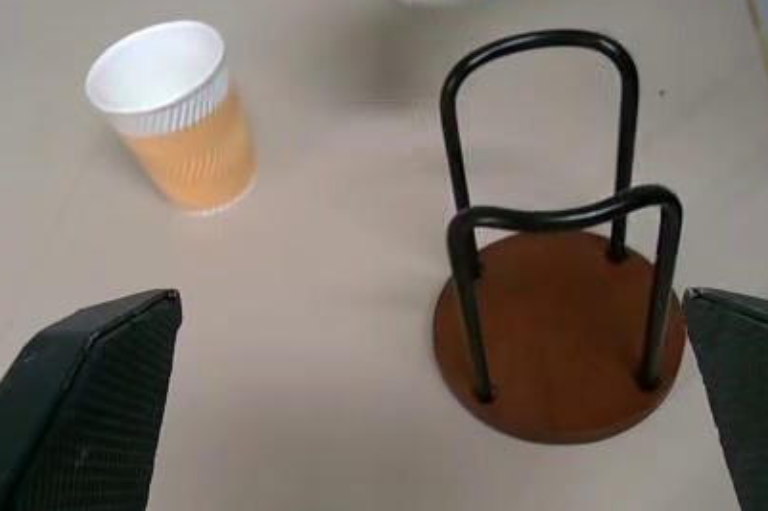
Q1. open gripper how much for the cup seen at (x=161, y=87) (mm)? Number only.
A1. 62

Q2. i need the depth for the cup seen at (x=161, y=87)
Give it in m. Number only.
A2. 0.391

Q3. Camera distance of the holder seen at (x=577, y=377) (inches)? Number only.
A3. 11.8

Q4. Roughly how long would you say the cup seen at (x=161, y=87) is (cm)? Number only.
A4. 10.0

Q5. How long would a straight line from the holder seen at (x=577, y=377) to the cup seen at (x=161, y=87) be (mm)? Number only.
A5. 249

